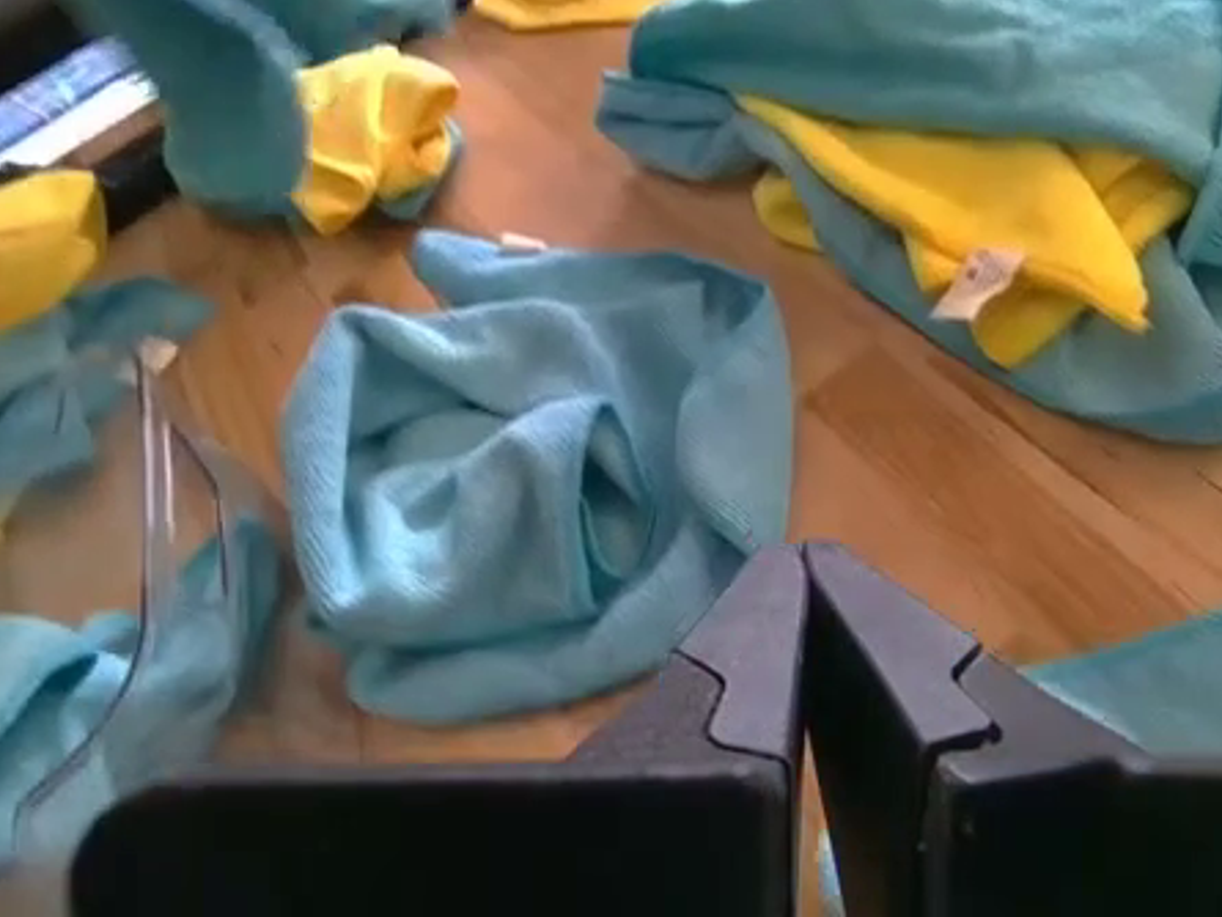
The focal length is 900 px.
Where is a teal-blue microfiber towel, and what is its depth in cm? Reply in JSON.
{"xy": [539, 435], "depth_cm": 30.3}
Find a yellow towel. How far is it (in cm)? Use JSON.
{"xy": [374, 97], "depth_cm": 48.9}
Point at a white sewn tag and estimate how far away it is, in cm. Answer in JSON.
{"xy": [992, 262], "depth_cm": 30.0}
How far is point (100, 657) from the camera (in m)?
0.30
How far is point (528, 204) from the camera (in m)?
0.47
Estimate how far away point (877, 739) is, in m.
0.07
